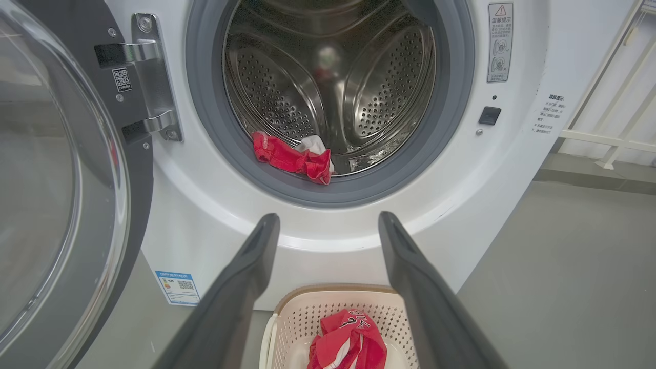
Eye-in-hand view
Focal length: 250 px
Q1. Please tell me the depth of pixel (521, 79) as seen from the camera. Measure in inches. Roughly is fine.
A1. The depth is 11 inches.

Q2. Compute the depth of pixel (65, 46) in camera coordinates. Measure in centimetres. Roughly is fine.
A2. It's roughly 18 centimetres from the lens.

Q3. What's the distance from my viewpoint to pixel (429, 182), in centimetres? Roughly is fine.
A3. 37 centimetres from the camera.

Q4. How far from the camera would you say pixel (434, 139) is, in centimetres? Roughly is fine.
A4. 33 centimetres or so.

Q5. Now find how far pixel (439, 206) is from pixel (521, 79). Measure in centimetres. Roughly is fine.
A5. About 19 centimetres, straight-line.

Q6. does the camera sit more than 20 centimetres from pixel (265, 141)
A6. yes

